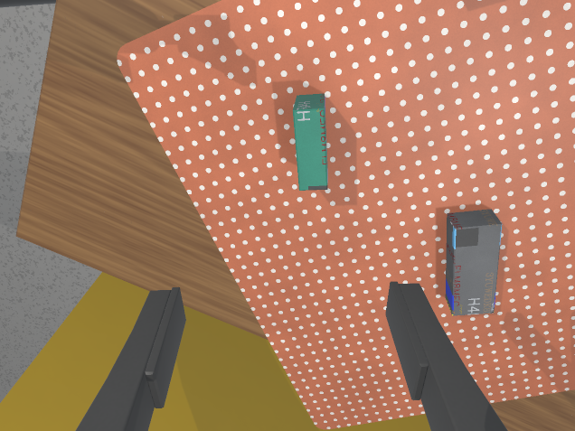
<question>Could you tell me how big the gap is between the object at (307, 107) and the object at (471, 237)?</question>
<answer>~9.6cm</answer>
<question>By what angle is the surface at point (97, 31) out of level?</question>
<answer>~0°</answer>
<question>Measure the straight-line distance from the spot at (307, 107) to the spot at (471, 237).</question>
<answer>~14.8cm</answer>
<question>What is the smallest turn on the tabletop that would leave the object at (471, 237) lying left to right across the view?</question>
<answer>~80°</answer>
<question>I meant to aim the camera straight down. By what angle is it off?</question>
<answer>~30°</answer>
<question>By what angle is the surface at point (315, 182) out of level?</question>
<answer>~0°</answer>
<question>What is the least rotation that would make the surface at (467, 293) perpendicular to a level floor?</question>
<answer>~90°</answer>
